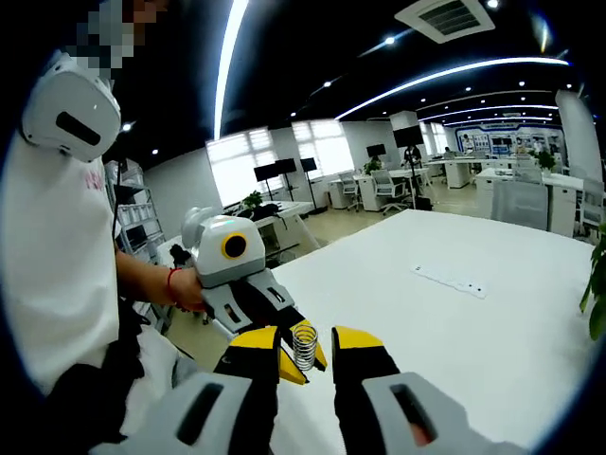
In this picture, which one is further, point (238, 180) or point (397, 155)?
point (397, 155)

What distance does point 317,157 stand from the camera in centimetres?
512.2

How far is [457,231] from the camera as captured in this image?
72.7cm

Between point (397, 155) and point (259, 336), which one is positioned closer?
point (259, 336)

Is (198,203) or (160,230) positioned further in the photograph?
(198,203)

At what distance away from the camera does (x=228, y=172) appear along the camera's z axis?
4.286 m

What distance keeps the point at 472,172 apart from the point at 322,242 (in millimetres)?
5253

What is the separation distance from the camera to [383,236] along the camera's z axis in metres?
0.936

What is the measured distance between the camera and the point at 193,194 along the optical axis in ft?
13.152

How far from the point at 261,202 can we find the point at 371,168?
2.568m

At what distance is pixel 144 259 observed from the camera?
188.7 cm

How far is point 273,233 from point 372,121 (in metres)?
5.219

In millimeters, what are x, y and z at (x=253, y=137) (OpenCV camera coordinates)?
(-1324, -2408, 4417)

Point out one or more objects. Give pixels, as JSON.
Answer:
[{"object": "coil", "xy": [303, 348]}]

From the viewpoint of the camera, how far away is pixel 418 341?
339mm

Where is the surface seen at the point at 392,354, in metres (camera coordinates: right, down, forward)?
(0.179, 0.251, 0.335)

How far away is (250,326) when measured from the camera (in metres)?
0.157

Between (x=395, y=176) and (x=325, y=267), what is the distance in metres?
3.282
